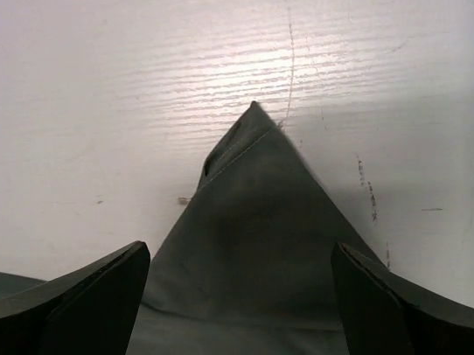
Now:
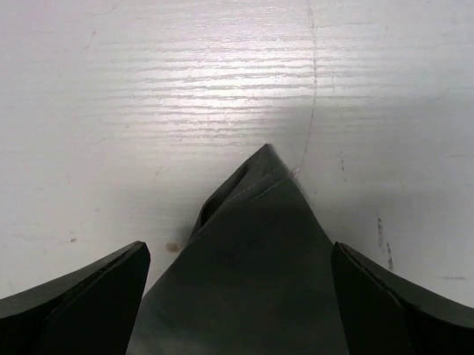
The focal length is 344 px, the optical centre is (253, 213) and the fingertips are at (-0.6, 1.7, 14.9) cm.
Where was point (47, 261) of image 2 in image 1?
[80, 222]
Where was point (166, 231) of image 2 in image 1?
[177, 187]
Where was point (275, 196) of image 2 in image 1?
[265, 144]
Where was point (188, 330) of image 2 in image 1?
[201, 273]
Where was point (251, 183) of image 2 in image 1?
[243, 135]
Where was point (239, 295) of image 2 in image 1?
[242, 238]
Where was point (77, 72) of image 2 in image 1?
[93, 57]
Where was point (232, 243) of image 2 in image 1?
[232, 192]
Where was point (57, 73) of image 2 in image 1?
[76, 59]
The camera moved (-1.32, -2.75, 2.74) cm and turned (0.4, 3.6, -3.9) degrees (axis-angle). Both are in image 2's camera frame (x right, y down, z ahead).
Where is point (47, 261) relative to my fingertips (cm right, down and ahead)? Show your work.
Same point in image 1: (80, 222)
Lens distortion: small
Without the rotation = (80, 222) rotated by (-0.4, -3.6, 3.9) degrees = (52, 212)
Shift in y = 212 - 261 = -49 px
Pixels from centre = 212 - 213 = -1 px
Depth = (focal length × move down - pixels from centre × move ahead) / shift = (344 × (-2.75) - (-1) × 2.74) / (-49) = (-946 - (-2.74)) / (-49) = -943.26 / (-49) = 19.3 cm
Right of the camera ≈ -11.8 cm
Down from the camera ≈ 2.7 cm
From the fingertips = (right, down, depth) - fingertips = (-11.8, 2.7, 19.3) - (-0.6, 1.7, 14.9) = (-11.2, 1.0, 4.4) cm
Between the fingers? no
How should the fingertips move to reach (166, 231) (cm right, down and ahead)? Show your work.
Same point in image 1: (177, 187)
Lens distortion: small
Without the rotation = (177, 187) rotated by (-0.4, -3.6, 3.9) degrees = (156, 183)
Shift in y = 183 - 231 = -48 px
Pixels from centre = 183 - 213 = -30 px
Depth = (focal length × move down - pixels from centre × move ahead) / shift = (344 × (-2.75) - (-30) × 2.74) / (-48) = (-946 - (-82.2)) / (-48) = -863.8 / (-48) = 18.0 cm
Right of the camera = (x - centre x) × depth / focal length = (166 - 253) × 18.0 / 344 = -4.6 cm
Down from the camera = (y - centre y) × depth / focal length = (231 - 213) × 18.0 / 344 = 0.9 cm
From the fingertips = (right, down, depth) - fingertips = (-4.6, 0.9, 18.0) - (-0.6, 1.7, 14.9) = (-4.0, -0.8, 3.1) cm
Between the fingers? no
